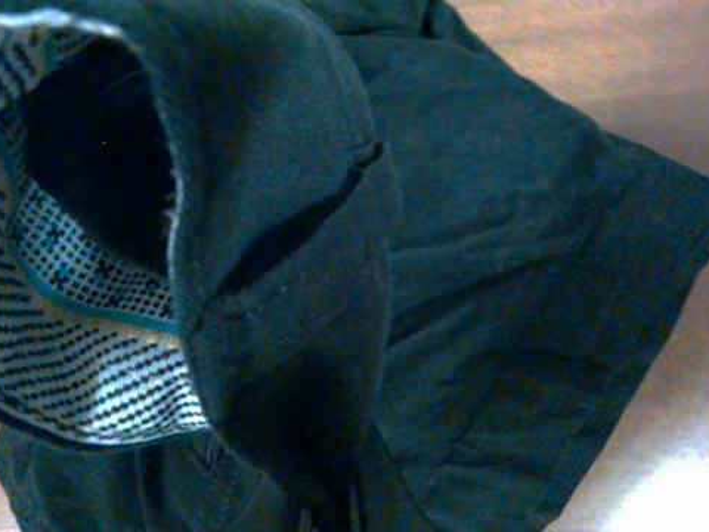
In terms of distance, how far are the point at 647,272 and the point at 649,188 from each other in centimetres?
4.6

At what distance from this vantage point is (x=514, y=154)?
0.270m

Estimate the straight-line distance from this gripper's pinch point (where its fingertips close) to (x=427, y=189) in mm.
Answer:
191

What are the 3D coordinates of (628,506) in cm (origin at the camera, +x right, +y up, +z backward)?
(14.1, -12.4, -25.0)

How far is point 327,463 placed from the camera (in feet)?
0.237

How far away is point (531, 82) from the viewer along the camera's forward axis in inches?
10.81

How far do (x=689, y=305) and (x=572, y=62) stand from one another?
145 millimetres

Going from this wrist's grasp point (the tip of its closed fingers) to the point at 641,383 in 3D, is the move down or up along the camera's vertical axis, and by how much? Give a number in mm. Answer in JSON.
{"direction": "down", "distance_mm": 28}

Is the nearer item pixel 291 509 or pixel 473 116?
pixel 291 509

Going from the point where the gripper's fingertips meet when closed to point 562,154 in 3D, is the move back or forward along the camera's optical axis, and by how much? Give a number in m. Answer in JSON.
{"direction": "forward", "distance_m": 0.174}

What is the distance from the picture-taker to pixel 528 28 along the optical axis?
0.891ft

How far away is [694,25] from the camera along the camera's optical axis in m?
0.266

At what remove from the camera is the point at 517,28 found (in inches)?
10.71

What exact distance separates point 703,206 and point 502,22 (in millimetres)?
147

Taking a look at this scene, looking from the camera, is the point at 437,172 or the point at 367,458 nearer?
the point at 367,458

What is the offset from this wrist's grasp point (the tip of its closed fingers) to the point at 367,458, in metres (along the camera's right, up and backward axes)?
(0.006, 0.005, 0.023)

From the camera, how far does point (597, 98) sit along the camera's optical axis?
0.267 meters

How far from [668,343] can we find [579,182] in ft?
0.318

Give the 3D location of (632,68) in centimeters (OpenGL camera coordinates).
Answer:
(15.2, 10.8, -26.6)

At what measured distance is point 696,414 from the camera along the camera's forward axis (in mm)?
251

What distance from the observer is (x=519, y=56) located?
0.889 feet

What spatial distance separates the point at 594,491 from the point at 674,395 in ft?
0.213

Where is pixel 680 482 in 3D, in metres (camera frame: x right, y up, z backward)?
(0.167, -0.111, -0.249)

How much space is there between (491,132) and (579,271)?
0.095 meters

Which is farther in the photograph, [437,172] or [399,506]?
[437,172]
